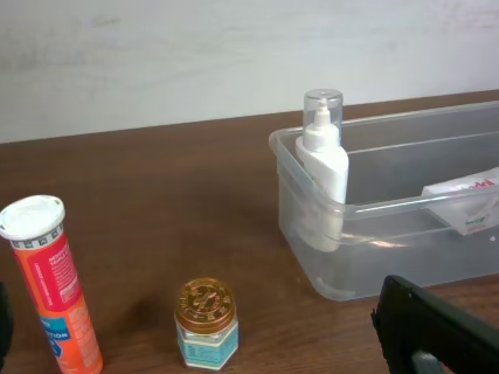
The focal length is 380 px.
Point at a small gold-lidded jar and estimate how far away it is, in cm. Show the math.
Pixel: (205, 309)
Opposite edges: (177, 324), (237, 324)
Size in pixels = 237 - 177 = 60 px
Actual size ≈ 3.9 cm
Depth = focal length · actual size / size in pixels = 380 · 3.9 / 60 = 24.7 cm
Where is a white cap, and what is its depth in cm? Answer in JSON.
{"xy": [30, 216], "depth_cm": 19.7}
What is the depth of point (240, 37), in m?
0.58
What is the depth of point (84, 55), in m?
0.56
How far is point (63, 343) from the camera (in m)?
0.23
